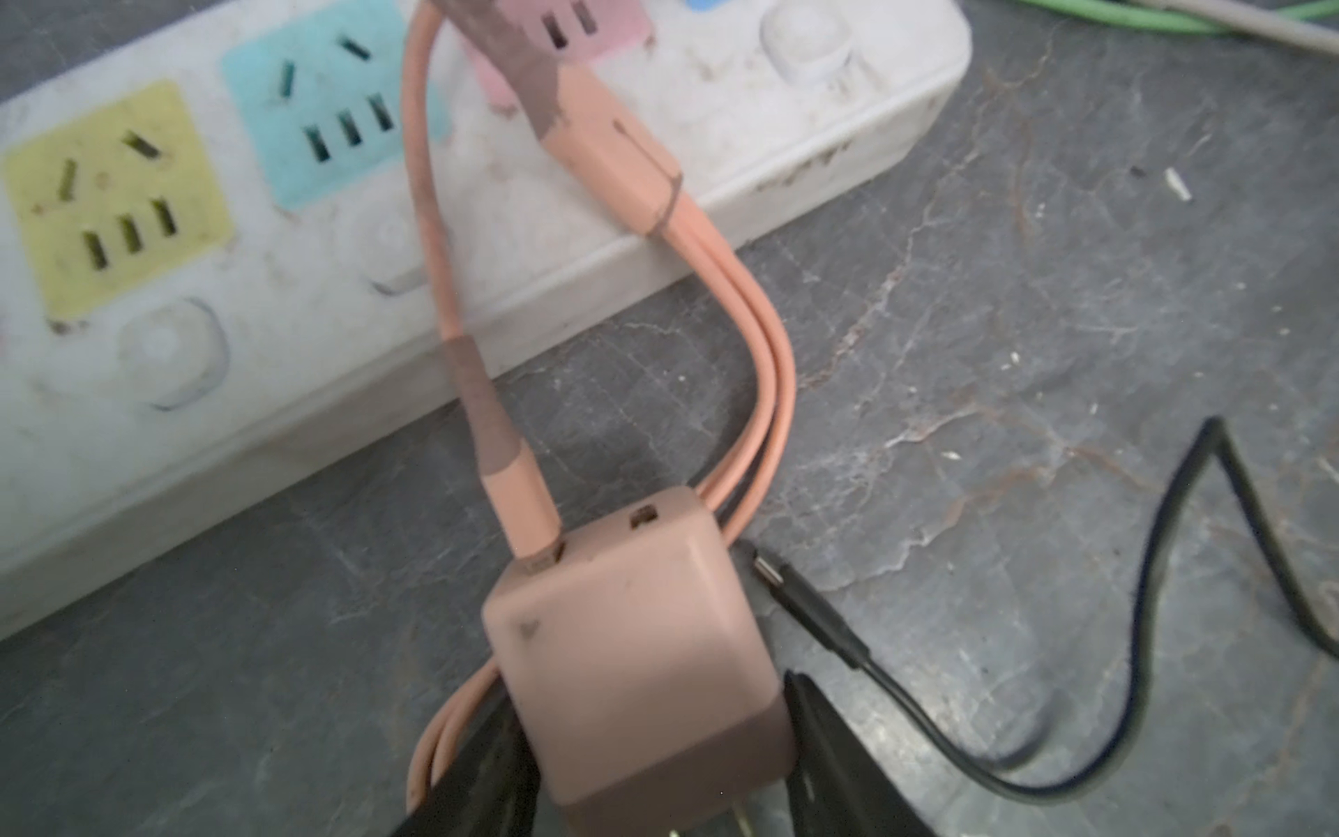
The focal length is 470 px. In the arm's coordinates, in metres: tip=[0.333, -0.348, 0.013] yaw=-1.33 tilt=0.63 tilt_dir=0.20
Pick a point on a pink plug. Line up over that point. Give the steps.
Pink plug: pixel (639, 653)
Where the gripper would land: (665, 687)
Offset right in the picture ≈ -0.005 m
Offset up in the picture ≈ 0.013 m
Picture right, in the arm's axes = (cos(yaw), sin(yaw)) = (cos(-1.33), sin(-1.33)) = (0.238, -0.971)
Picture up, in the arm's axes = (-sin(yaw), cos(yaw)) = (0.971, 0.238)
Move = offset right · picture right + offset up · picture up = -0.005 · (0.238, -0.971) + 0.013 · (0.971, 0.238) = (0.011, 0.008) m
Target = tip + move = (0.333, -0.348) + (0.011, 0.008) = (0.344, -0.340) m
Distance to move = √(0.011² + 0.008²) = 0.014 m
Lined up before the move (within 0.02 m)? 0.014 < 0.02, so yes
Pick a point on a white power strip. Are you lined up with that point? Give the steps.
White power strip: pixel (835, 123)
Where the gripper would land: (665, 687)
Offset right in the picture ≈ 0.032 m
Offset up in the picture ≈ 0.100 m
Picture right, in the arm's axes = (cos(yaw), sin(yaw)) = (cos(-1.33), sin(-1.33)) = (0.238, -0.971)
Picture up, in the arm's axes = (-sin(yaw), cos(yaw)) = (0.971, 0.238)
Move = offset right · picture right + offset up · picture up = 0.032 · (0.238, -0.971) + 0.100 · (0.971, 0.238) = (0.105, -0.007) m
Target = tip + move = (0.333, -0.348) + (0.105, -0.007) = (0.438, -0.355) m
Distance to move = √(0.105² + (-0.007)²) = 0.105 m
Lined up (within 0.02 m)? 0.105 ≥ 0.02, so no
